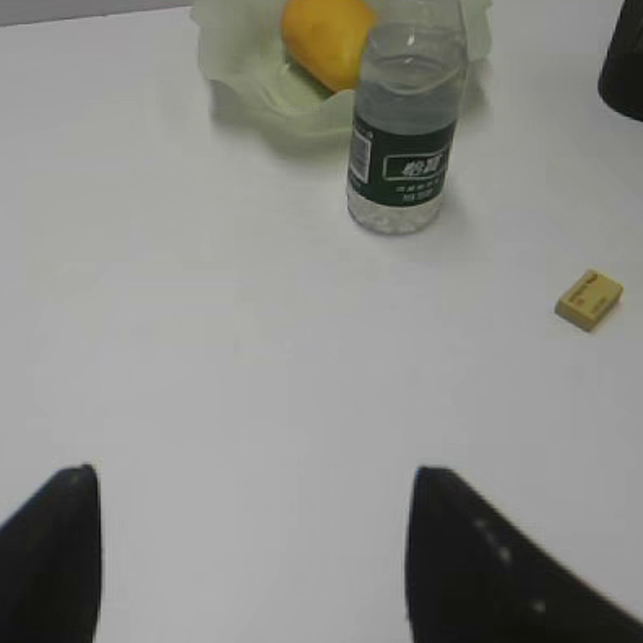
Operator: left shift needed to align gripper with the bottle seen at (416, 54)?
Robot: no
